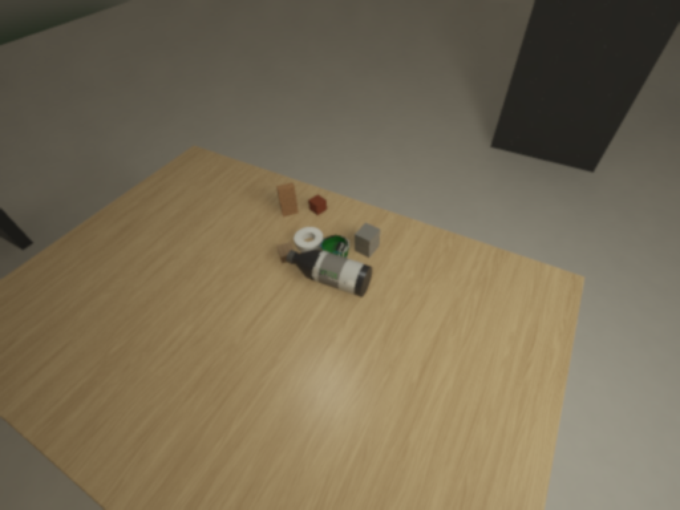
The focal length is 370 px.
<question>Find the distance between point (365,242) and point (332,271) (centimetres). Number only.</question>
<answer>12</answer>
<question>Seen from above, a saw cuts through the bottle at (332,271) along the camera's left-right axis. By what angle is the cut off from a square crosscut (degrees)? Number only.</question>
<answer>64</answer>
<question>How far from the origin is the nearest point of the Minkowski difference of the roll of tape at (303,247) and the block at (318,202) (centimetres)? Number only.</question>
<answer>6</answer>
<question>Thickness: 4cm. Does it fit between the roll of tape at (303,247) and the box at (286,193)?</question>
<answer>Yes</answer>
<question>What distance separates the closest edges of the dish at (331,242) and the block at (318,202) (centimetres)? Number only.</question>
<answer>10</answer>
